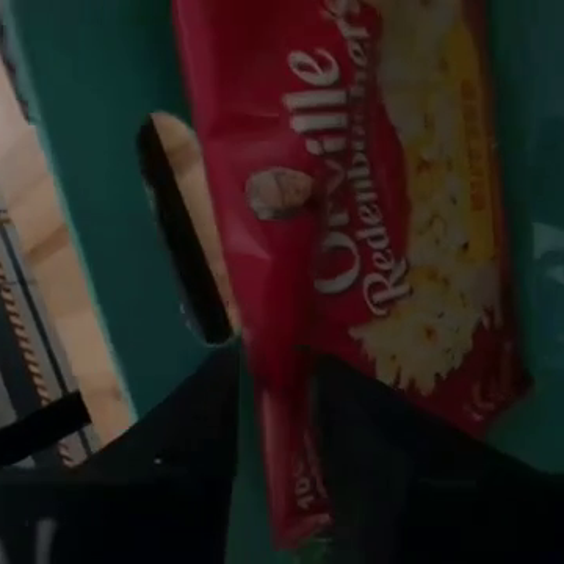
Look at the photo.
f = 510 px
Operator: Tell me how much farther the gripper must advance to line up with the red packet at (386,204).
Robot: 0.019 meters.
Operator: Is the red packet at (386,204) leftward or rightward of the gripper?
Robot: Right.
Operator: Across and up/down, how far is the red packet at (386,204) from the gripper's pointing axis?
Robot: Right 0.025 meters / up 0.033 meters.
